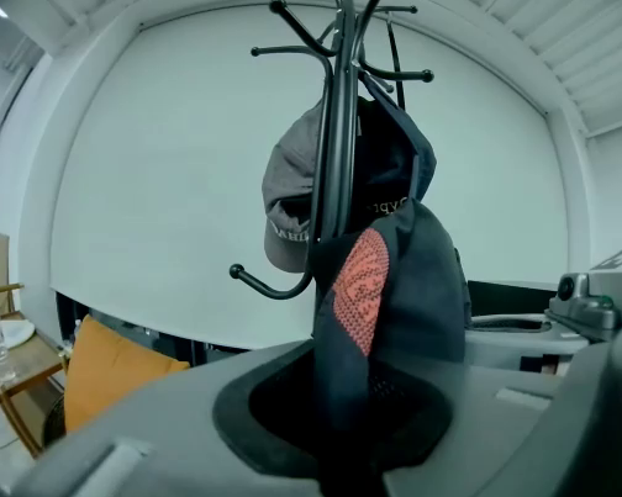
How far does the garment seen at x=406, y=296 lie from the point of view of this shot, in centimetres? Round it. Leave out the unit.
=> 9
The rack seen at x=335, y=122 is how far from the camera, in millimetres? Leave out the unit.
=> 198
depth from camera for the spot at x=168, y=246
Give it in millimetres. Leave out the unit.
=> 559
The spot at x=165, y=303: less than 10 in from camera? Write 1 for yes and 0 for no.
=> 0
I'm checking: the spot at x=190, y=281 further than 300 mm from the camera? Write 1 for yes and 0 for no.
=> 1
